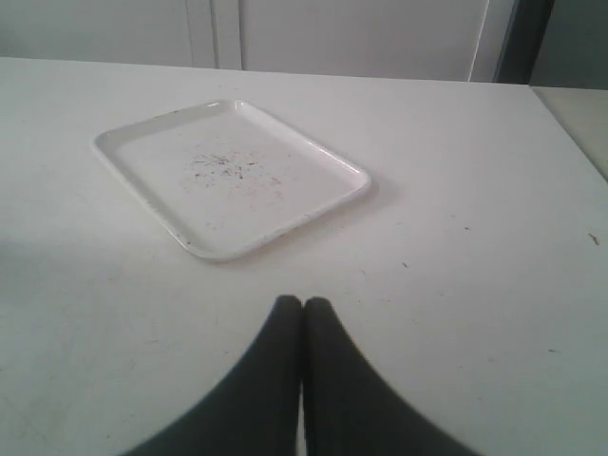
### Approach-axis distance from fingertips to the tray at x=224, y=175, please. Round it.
35 cm

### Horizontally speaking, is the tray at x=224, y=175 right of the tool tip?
no

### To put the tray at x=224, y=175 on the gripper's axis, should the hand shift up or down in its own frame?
down

